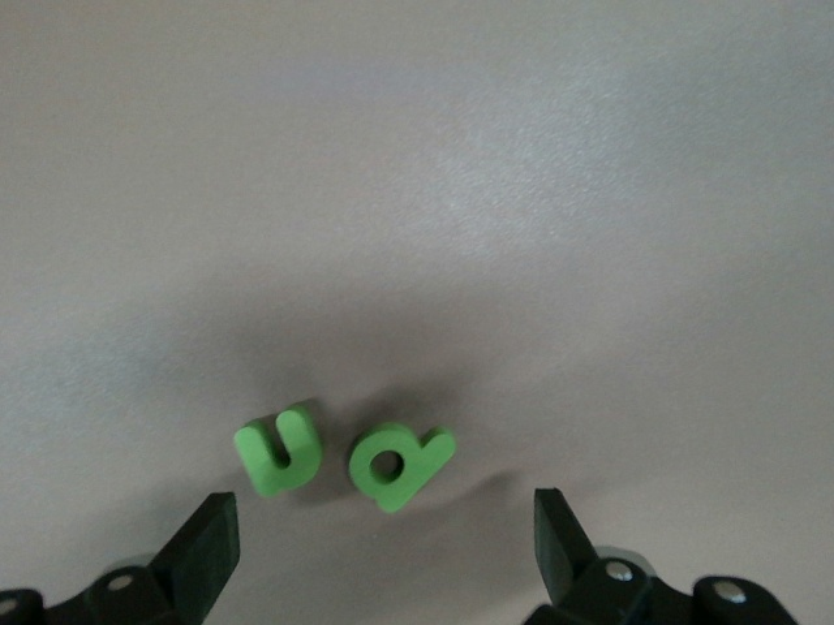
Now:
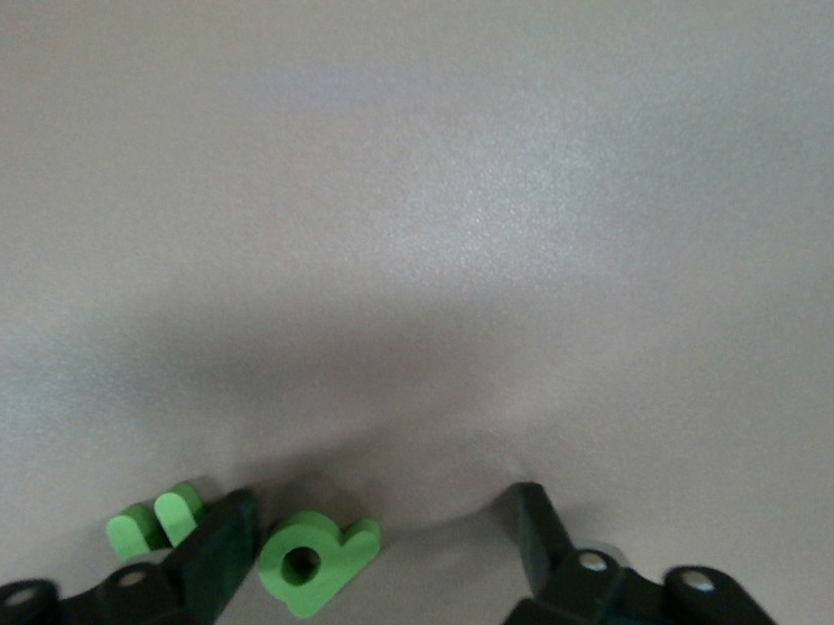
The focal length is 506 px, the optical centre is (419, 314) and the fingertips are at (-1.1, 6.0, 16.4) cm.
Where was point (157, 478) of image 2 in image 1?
[268, 404]
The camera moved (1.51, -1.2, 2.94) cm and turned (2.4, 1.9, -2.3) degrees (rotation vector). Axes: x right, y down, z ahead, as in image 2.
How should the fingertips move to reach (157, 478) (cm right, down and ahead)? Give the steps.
In image 1: (268, 404)
Lens distortion: small
Without the rotation = (268, 404) rotated by (-2.4, -1.9, 2.3) degrees = (244, 421)
Parallax in x = 244 − 157 = 87 px
Pixels from centre = 244 − 419 = -175 px
Depth = (focal length × move right − pixels from centre × move ahead) / parallax = (506 × 1.51 − (-175) × 2.94) / 87 = (764.06 − (-514.5)) / 87 = 1278.56 / 87 = 14.7 cm
Right of the camera = (x − centre x) × depth / focal length = (157 − 419) × 14.7 / 506 = -7.6 cm
Down from the camera = (y − centre y) × depth / focal length = (478 − 314) × 14.7 / 506 = 4.8 cm
From the fingertips = (right, down, depth) − fingertips = (-7.6, 4.8, 14.7) − (-1.1, 6.0, 16.4) = (-6.5, -1.2, -1.7) cm
Would the fingertips close on that exact spot? no
